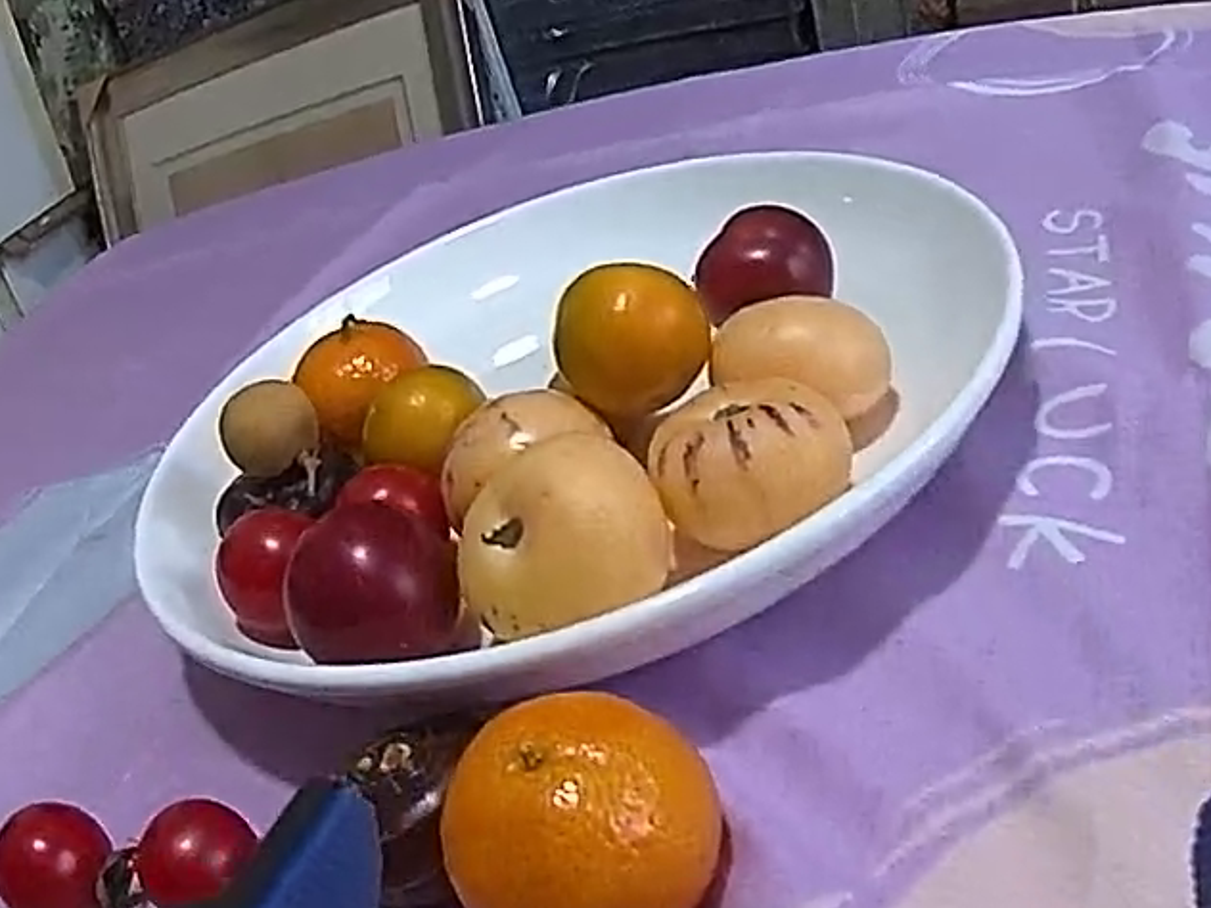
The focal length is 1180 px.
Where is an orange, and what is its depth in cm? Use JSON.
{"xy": [583, 826], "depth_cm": 17.6}
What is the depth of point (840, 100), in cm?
56.1
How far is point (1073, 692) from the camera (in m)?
0.22
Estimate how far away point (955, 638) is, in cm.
24.1
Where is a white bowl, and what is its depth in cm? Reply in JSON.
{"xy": [922, 255], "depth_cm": 33.6}
